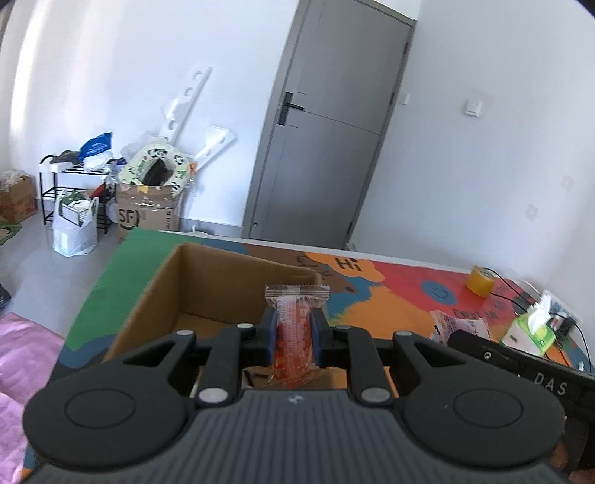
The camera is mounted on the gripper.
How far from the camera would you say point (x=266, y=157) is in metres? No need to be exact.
Around 1.8 m
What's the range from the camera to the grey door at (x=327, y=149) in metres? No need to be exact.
Around 1.9 m
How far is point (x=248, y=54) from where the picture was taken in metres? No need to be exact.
Around 1.4 m
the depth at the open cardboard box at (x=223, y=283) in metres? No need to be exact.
Around 0.3 m
